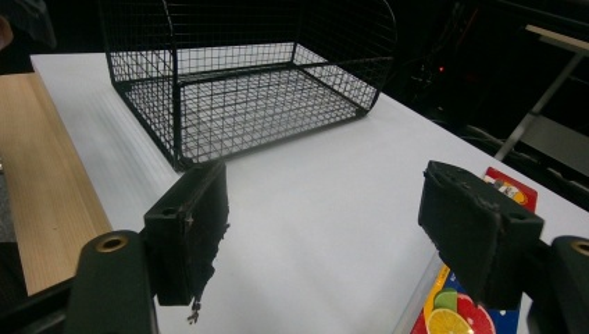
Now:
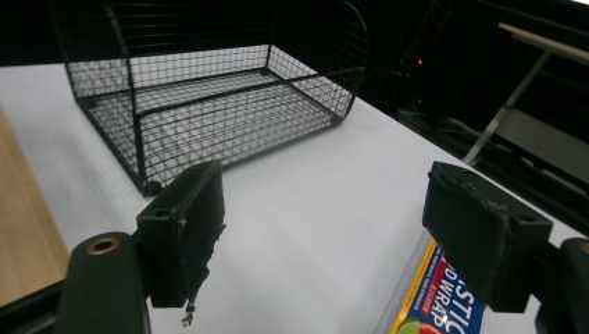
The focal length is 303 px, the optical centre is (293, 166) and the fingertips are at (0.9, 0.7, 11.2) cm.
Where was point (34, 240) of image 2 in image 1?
[74, 205]
